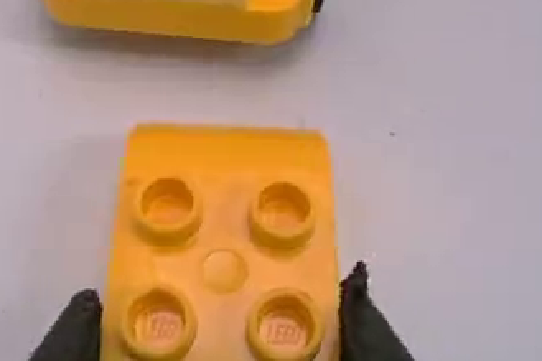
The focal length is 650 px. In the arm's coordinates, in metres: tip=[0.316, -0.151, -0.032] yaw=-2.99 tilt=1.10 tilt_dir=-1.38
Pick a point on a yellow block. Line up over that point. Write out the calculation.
Yellow block: at (226, 266)
Going straight down, the gripper lands at: (220, 330)
Offset right in the image ≈ 0.002 m
Offset up in the image ≈ 0.005 m
Image right, in the arm's axes = (cos(yaw), sin(yaw)) = (cos(-2.99), sin(-2.99)) = (-0.989, -0.151)
Image up, in the arm's axes = (-sin(yaw), cos(yaw)) = (0.151, -0.989)
Move = offset right × image right + offset up × image up = 0.002 × (-0.989, -0.151) + 0.005 × (0.151, -0.989) = (-0.001, -0.005) m
New position = tip + move = (0.316, -0.151) + (-0.001, -0.005) = (0.315, -0.156) m
Distance to move = √((-0.001)² + (-0.005)²) = 0.005 m
Lined up before the move (within 0.02 m)? 0.005 < 0.02, so yes
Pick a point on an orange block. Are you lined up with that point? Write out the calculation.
Orange block: at (226, 216)
Going straight down, the gripper lands at: (220, 330)
Offset right in the image ≈ 0.002 m
Offset up in the image ≈ 0.012 m
Image right, in the arm's axes = (cos(yaw), sin(yaw)) = (cos(-2.99), sin(-2.99)) = (-0.989, -0.151)
Image up, in the arm's axes = (-sin(yaw), cos(yaw)) = (0.151, -0.989)
Move = offset right × image right + offset up × image up = 0.002 × (-0.989, -0.151) + 0.012 × (0.151, -0.989) = (0.000, -0.012) m
New position = tip + move = (0.316, -0.151) + (0.000, -0.012) = (0.316, -0.163) m
Distance to move = √(0.000² + (-0.012)²) = 0.012 m
Lined up (within 0.02 m)? 0.012 < 0.02, so yes
